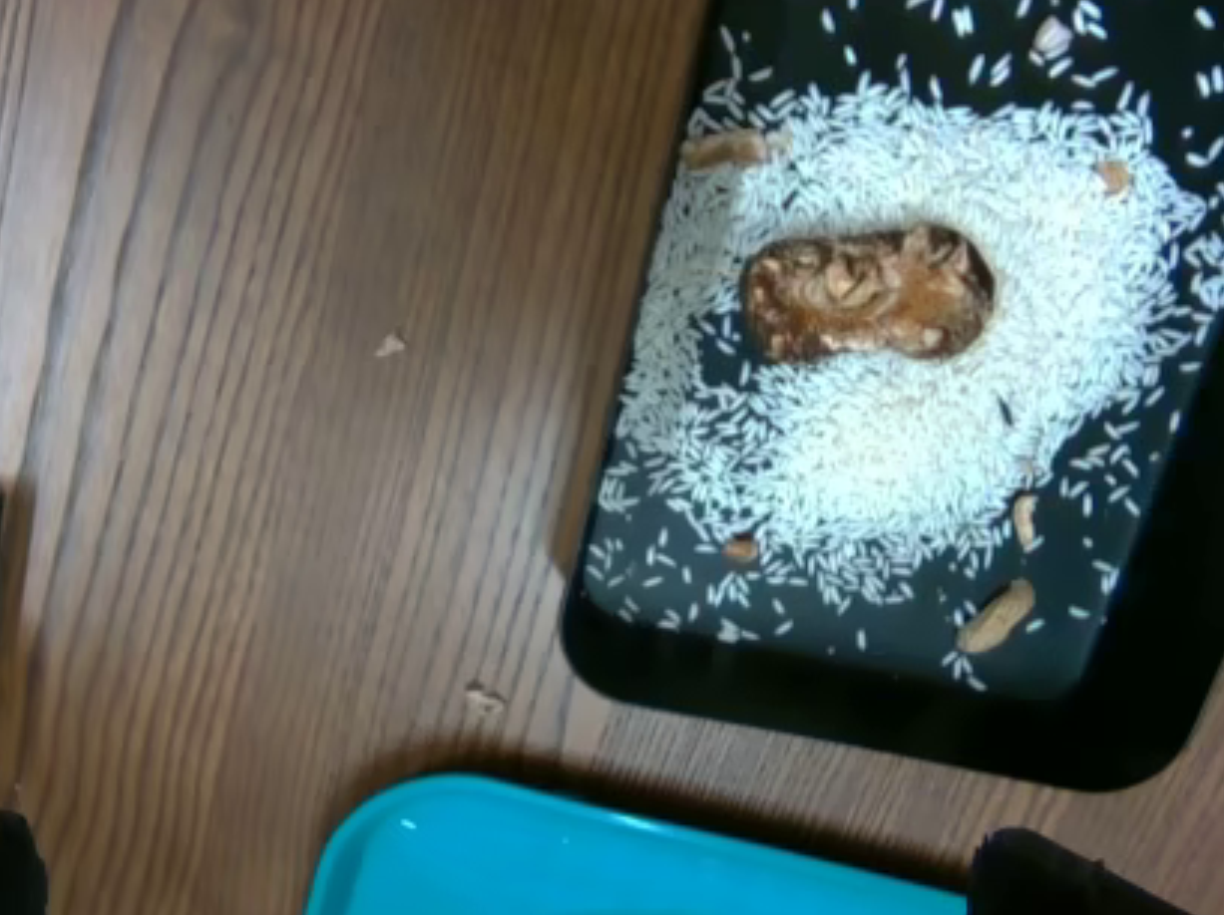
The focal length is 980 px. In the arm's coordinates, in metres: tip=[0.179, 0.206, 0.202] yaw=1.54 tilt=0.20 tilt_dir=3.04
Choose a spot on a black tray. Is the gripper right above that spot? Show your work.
Black tray: at (1087, 725)
Going straight down, the gripper lands at: (495, 454)
Gap right in the picture ≈ 0.189 m
Gap up in the picture ≈ -0.082 m
Picture right, in the arm's axes = (cos(yaw), sin(yaw)) = (cos(1.54), sin(1.54)) = (0.031, 1.000)
Picture up, in the arm's axes = (-sin(yaw), cos(yaw)) = (-1.000, 0.031)
Move = gap right × picture right + gap up × picture up = 0.189 × (0.031, 1.000) + (-0.082) × (-1.000, 0.031) = (0.088, 0.186) m
Target = tip + move = (0.179, 0.206) + (0.088, 0.186) = (0.267, 0.392) m
Length of the move = √(0.088² + 0.186²) = 0.206 m
Lined up (within 0.02 m)? 0.206 ≥ 0.02, so no
